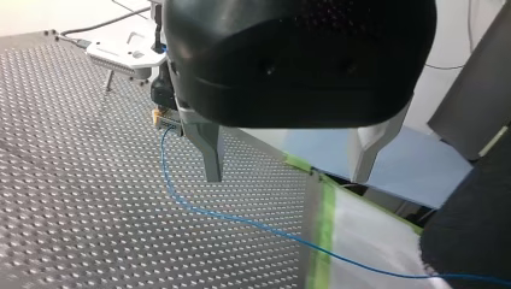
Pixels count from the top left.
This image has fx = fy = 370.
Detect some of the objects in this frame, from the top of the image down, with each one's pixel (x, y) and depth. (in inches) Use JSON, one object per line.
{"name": "white plastic device", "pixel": [137, 62], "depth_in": 18.2}
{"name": "green tape", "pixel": [299, 163], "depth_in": 38.8}
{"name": "green tape", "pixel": [319, 267], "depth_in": 25.9}

